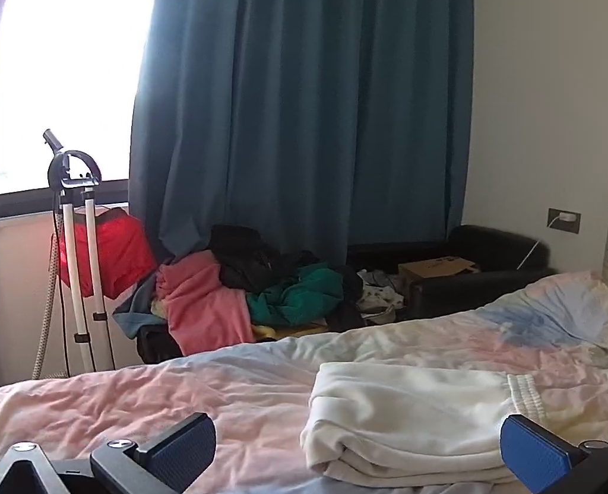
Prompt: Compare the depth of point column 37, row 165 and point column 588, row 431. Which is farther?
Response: point column 37, row 165

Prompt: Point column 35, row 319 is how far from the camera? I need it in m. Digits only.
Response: 1.65

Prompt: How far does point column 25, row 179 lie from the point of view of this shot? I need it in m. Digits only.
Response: 1.67

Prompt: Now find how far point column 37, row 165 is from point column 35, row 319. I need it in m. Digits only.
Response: 0.66

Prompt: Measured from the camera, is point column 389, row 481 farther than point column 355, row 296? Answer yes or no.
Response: no

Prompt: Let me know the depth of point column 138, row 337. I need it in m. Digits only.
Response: 1.49

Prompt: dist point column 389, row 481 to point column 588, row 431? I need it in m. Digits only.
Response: 0.39

